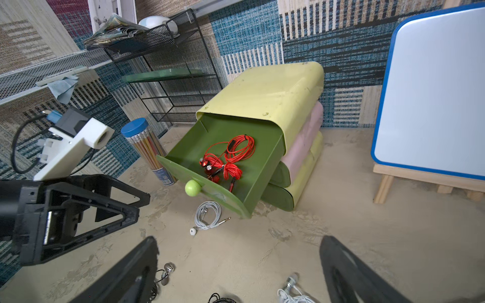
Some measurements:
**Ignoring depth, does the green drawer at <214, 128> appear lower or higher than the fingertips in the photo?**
The green drawer at <214, 128> is higher in the photo.

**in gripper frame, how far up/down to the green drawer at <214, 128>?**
It's 4.5 centimetres down in the gripper's frame.

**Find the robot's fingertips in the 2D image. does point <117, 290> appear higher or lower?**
Point <117, 290> is lower in the 2D image.

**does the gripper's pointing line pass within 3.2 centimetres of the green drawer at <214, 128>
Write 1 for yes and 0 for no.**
0

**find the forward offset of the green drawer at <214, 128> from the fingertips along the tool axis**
The green drawer at <214, 128>: 30.5 centimetres.

